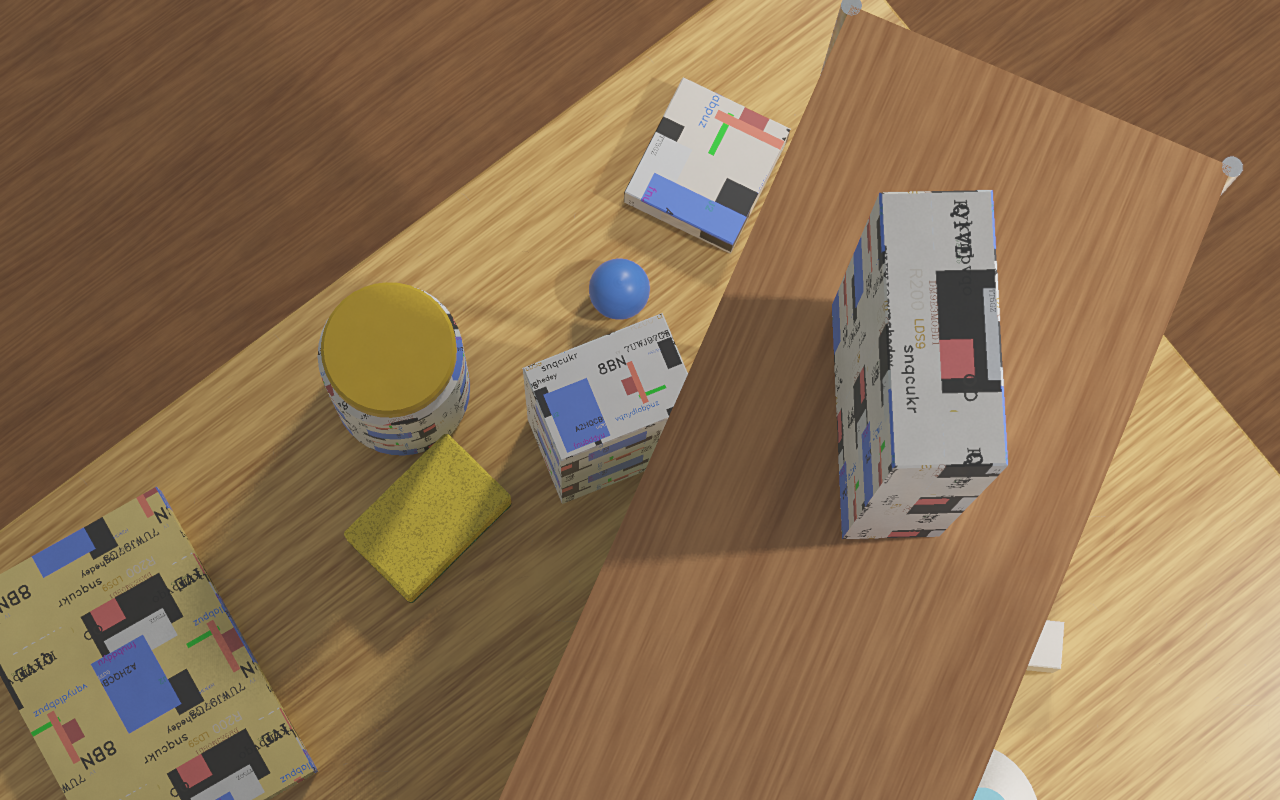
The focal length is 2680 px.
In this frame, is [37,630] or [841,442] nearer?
[841,442]

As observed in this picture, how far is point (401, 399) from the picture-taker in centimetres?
160.8

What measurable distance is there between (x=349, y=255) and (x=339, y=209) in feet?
0.162

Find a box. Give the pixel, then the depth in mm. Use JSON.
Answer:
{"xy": [604, 405], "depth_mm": 1576}

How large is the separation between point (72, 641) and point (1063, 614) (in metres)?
0.631

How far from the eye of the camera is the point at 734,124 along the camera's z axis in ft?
5.766

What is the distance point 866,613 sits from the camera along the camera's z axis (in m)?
1.018

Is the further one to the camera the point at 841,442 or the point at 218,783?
the point at 218,783

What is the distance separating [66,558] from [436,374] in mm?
281

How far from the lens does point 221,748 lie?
5.512 ft

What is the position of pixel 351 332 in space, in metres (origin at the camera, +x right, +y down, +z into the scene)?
(-0.174, -0.041, 1.615)

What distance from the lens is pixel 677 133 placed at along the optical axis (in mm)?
1756

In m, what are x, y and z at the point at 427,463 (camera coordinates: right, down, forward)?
(-0.135, 0.040, 1.708)

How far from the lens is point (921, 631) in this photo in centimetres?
101.7

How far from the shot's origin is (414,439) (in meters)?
1.683

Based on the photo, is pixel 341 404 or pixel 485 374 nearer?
pixel 341 404

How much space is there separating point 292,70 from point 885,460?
1.973 metres

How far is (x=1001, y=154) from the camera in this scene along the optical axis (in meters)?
1.053
